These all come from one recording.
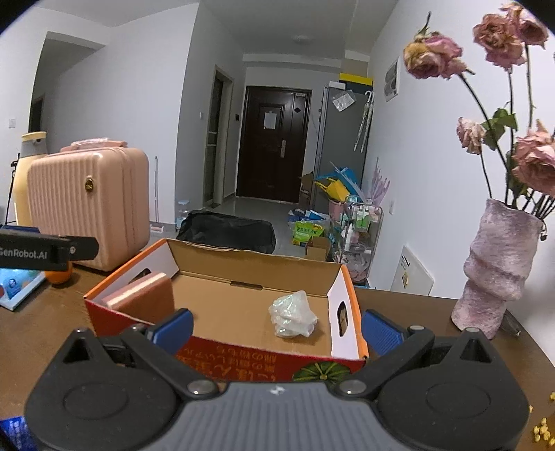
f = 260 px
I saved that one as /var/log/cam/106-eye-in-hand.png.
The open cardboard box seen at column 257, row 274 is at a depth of 447 millimetres.
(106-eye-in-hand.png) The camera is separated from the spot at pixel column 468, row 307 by 358 millimetres.
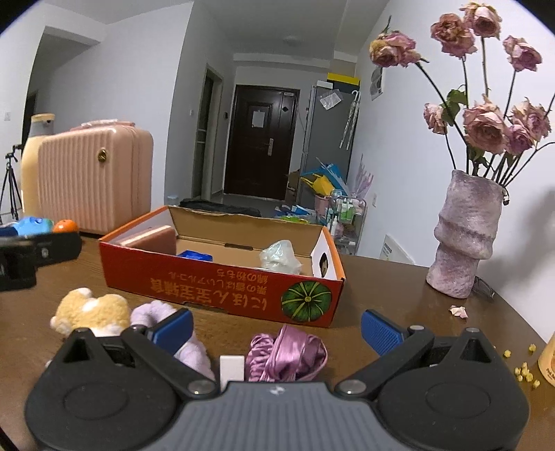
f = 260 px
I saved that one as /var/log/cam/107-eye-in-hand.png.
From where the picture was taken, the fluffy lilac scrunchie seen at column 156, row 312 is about 208 millimetres away.
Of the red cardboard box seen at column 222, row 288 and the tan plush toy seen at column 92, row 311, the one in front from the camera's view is the tan plush toy.
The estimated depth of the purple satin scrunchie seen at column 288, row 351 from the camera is 187 millimetres.
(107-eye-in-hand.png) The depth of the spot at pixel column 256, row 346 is 216 millimetres.
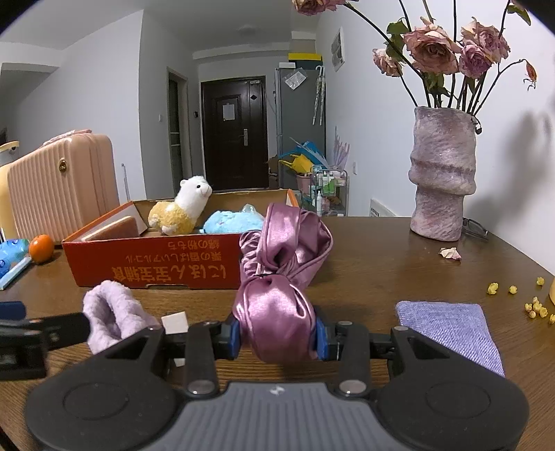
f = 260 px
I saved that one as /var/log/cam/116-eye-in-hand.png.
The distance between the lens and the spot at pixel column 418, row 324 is 179 millimetres.
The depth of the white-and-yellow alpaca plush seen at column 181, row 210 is 408 millimetres.
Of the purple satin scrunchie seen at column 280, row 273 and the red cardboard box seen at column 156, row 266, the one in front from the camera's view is the purple satin scrunchie.
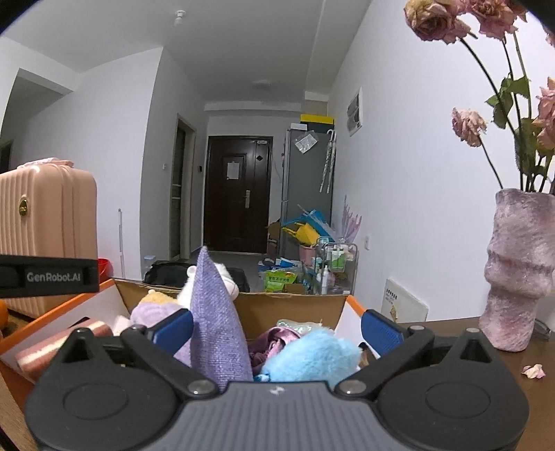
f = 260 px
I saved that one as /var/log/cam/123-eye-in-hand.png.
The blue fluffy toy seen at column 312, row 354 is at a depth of 159 millimetres.
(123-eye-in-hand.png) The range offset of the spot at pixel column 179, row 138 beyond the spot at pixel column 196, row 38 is 1350 millimetres.
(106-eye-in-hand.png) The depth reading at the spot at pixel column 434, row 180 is 1012 millimetres.
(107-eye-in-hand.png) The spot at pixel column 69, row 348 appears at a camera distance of 60 millimetres.
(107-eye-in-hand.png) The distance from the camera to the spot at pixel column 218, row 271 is 286 millimetres.
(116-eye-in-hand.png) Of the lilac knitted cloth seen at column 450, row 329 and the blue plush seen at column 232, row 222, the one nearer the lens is the lilac knitted cloth.
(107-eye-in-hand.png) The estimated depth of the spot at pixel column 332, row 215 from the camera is 2021 millimetres.
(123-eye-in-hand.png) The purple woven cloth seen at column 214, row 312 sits 160 millimetres from the camera.
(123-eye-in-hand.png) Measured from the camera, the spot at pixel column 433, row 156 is 838 millimetres away.
